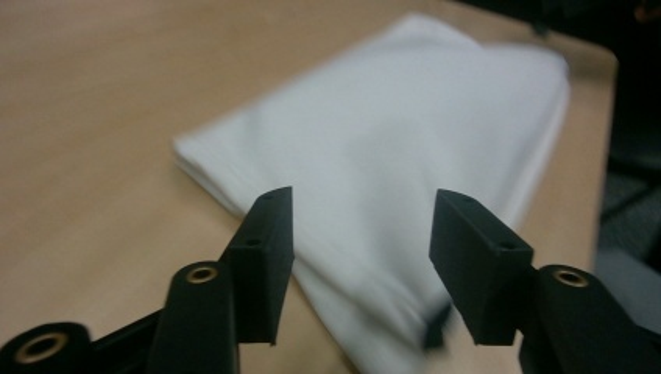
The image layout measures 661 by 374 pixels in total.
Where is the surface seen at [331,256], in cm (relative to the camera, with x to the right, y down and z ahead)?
(0.0, 3.4, 16.7)

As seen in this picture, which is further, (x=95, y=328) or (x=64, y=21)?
(x=64, y=21)

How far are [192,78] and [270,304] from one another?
9.92 inches

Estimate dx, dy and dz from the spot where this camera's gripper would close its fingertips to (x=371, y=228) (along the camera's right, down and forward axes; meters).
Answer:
(0.013, 0.015, 0.070)

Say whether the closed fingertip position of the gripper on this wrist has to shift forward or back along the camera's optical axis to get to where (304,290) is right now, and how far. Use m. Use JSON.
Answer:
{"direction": "forward", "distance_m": 0.041}

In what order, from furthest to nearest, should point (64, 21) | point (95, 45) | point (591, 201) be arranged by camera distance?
1. point (64, 21)
2. point (95, 45)
3. point (591, 201)

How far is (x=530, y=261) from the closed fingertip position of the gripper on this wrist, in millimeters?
55

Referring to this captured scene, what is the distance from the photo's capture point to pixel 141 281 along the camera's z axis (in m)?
0.151

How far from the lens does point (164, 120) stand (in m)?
0.232

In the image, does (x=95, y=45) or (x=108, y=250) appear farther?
(x=95, y=45)

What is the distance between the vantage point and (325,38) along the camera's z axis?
0.359 meters

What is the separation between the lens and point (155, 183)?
0.192 m

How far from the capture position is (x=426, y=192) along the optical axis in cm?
20.9

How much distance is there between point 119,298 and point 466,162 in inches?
8.50

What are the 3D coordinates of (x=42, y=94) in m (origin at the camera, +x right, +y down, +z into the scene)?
(-0.205, -0.066, 0.239)

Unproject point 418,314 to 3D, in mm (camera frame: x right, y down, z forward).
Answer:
(40, 57, 153)

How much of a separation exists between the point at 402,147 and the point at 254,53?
0.176 meters

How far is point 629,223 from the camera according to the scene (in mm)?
1157

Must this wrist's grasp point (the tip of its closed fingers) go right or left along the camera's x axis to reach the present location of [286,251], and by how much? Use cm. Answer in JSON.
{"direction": "left", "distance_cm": 2.2}

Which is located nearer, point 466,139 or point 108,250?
point 108,250

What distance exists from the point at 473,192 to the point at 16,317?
9.27 inches

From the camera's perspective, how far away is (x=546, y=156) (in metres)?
0.252

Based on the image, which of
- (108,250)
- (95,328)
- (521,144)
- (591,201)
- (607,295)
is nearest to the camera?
(607,295)

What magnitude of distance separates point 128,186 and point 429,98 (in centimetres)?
23.2

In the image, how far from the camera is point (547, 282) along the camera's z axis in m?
0.065

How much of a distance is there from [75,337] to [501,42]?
474 millimetres

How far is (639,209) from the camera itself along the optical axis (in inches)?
47.65
